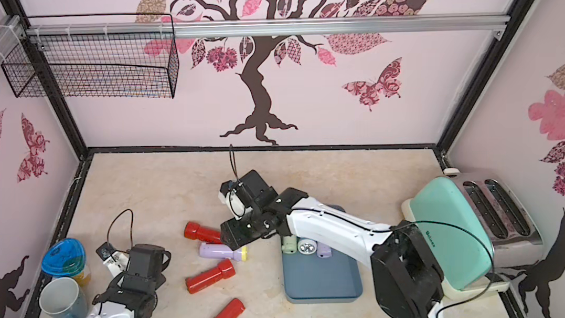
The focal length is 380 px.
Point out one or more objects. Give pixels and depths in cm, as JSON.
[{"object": "blue-lid printed cup", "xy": [65, 257], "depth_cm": 87.9}]
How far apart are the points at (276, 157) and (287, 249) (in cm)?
35.7
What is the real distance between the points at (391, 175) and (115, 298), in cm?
88.3
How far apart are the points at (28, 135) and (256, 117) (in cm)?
64.1
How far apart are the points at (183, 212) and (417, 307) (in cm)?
70.2
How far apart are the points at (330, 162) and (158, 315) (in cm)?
68.2
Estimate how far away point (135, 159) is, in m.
1.224
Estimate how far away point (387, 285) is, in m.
0.540
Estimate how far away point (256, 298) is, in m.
0.920
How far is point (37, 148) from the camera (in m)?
1.029
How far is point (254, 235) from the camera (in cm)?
82.0
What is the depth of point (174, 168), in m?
1.198
